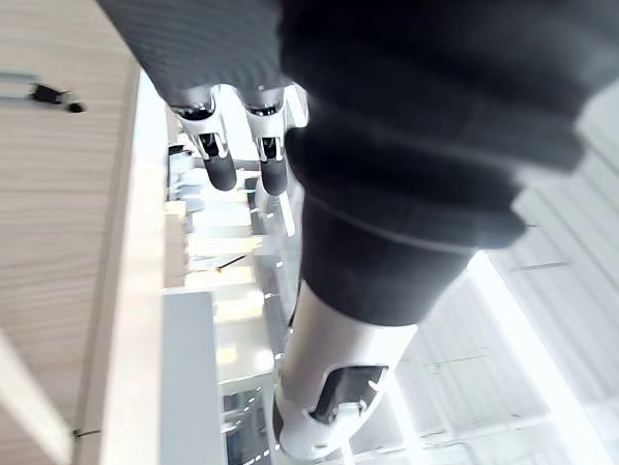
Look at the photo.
Query: Does the surface at 367,66 or the surface at 289,158 sit farther from the camera?
Result: The surface at 289,158 is farther.
Query: What is the distance between the camera and the surface at 99,360? A rough figure will do.
Result: 239 mm.
Query: Would you say the surface at 314,119 is behind the surface at 406,273, depth-wise, from the camera's view? (Y/N)
Result: N.
Query: How much distance separates the camera from the surface at 330,116? A rough figure will do.
Result: I'd say 63 mm.
Query: Depth to the surface at 218,22, please. A rough figure will do.
Result: 70 mm or so.
Query: Determine the distance from the surface at 367,66 to the surface at 314,119. A rough figure will do.
Result: ~16 mm
Query: Could you tell me how far apart the surface at 99,360 and the surface at 218,22 really are? A rough figure will do.
Result: Just about 264 mm.
